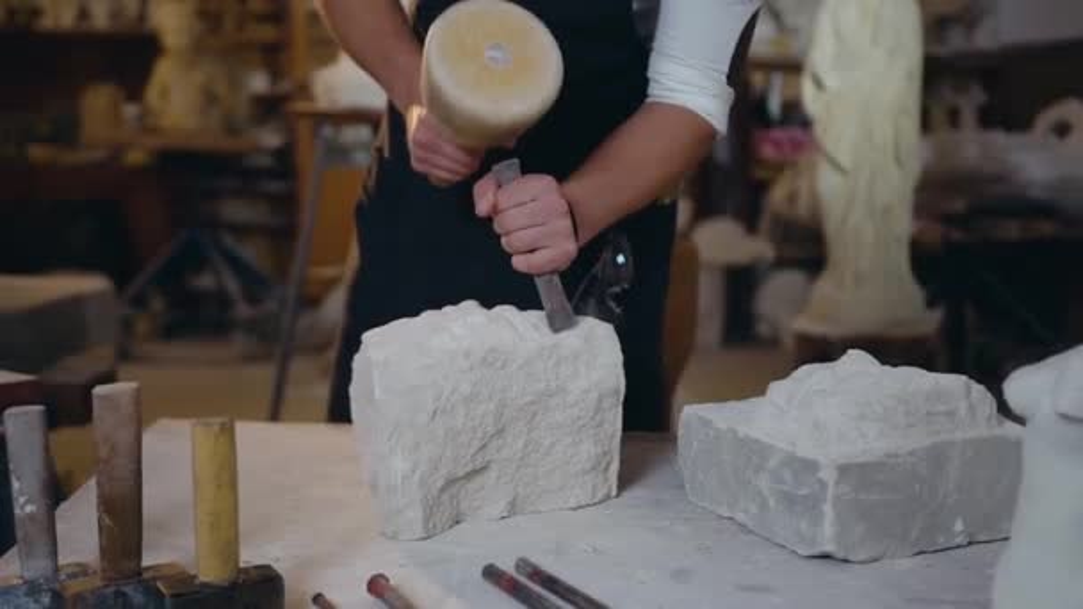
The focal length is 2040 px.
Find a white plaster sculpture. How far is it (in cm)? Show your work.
Pixel: (857, 462)
Endpoints: (679, 454), (1017, 465)
Size in the image = sqrt((1017 - 679)^2 + (465 - 454)^2) = 338 px
Real size ≈ 33.0 cm
Distance = focal length * real size / size in the image = 2040 * 33.0 / 338 = 199.2 cm
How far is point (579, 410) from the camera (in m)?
2.097
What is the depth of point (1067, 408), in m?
1.621
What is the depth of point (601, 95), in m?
2.388
